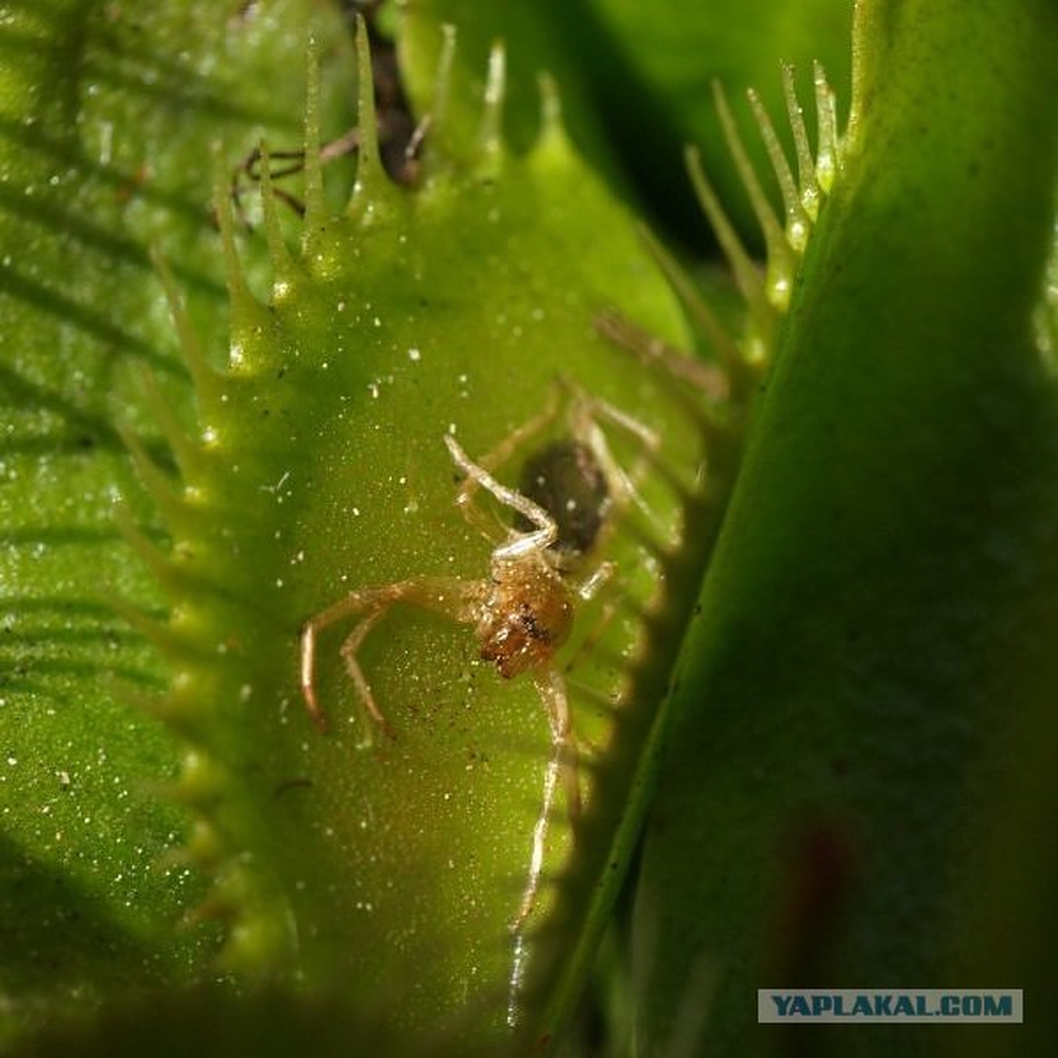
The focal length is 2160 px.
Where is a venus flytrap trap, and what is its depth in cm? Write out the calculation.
Position in the image: (378, 522)
Opposite edges: (399, 1023), (448, 50)
Size in pixels = sqrt((448 - 399)^2 + (1023 - 50)^2) = 974 px
True size ≈ 2.1 cm
Depth = focal length * true size / size in pixels = 2160 * 2.1 / 974 = 4.7 cm
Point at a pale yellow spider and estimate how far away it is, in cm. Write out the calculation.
Position in the image: (514, 579)
Opposite edges: (519, 923), (593, 399)
Size in pixels = sqrt((593 - 519)^2 + (923 - 399)^2) = 529 px
True size ≈ 1.2 cm
Depth = focal length * true size / size in pixels = 2160 * 1.2 / 529 = 4.9 cm
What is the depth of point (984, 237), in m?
0.049
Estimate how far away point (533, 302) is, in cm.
5.3
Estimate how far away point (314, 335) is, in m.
0.047
